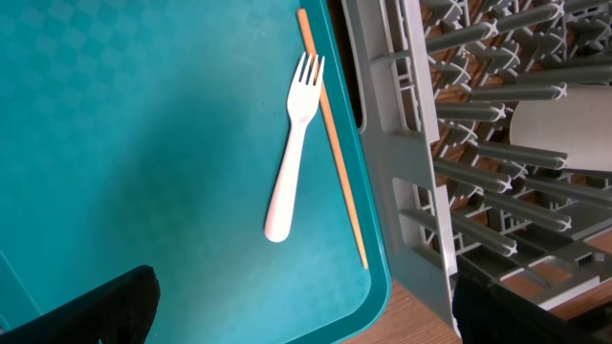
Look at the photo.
**Question:** Compared with the jaws, is the teal tray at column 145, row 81 on the left or the right?
**Answer:** Left

**Question:** Based on the wrist camera image, which vertical direction must the end effector shift to point directly at the wooden chopstick?
**Answer:** Up

**Question:** The teal tray — how far ahead of the fingertips along the approach axis?
**Answer:** 6.5 in

**Question:** How far the fingers are from the white fork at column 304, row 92?
**Answer:** 7.3 in

**Question:** How far is the wooden chopstick in front of your fingers, counting only the direction they point?
**Answer:** 7.9 in

